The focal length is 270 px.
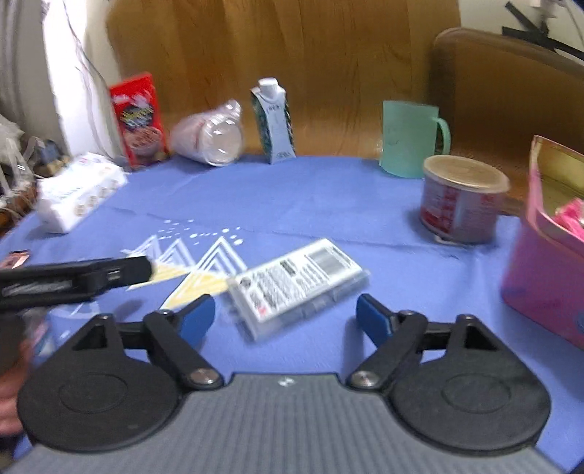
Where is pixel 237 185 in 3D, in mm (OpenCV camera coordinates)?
(-64, -62, 359)

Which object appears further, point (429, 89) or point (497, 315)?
point (429, 89)

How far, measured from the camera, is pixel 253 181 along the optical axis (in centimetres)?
36.4

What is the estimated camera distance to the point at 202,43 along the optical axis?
365 mm

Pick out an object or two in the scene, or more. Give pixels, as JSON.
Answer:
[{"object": "pink tin box", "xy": [544, 255]}, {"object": "flat white printed packet", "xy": [298, 281]}]

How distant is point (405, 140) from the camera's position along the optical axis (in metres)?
0.32

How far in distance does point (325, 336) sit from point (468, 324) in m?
0.09

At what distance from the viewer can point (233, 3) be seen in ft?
1.04

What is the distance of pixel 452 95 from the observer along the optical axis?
30.6 centimetres

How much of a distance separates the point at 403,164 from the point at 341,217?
0.15 meters

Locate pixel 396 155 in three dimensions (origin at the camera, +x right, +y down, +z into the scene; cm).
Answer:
(15.3, -10.3, 33.4)

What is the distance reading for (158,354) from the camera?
2.75 inches

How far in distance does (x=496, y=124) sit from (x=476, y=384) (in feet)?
1.44

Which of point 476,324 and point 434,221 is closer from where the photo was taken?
point 476,324

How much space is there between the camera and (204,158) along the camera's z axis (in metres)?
0.41

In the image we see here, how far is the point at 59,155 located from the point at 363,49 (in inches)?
30.45

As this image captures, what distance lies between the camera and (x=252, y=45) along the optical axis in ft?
1.17

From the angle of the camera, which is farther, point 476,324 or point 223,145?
point 223,145
